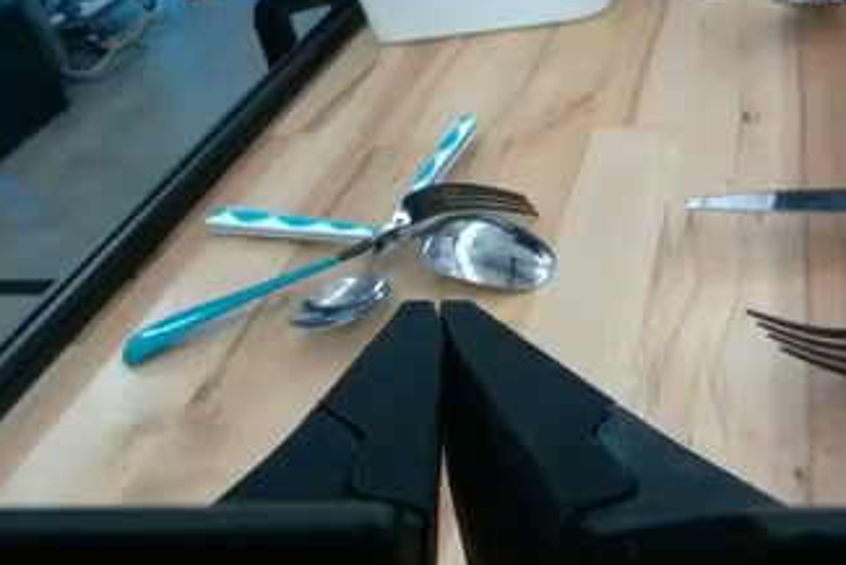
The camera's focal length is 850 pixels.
**Question:** Are both of these false from the camera's view: 'the spoon near (482, 251) is left of the gripper' and 'the gripper is right of the spoon near (482, 251)'?
**Answer:** yes

**Question:** Seen from the camera, would moving leftward make the gripper's sideways miss of the spoon near (482, 251) worse?
**Answer:** yes

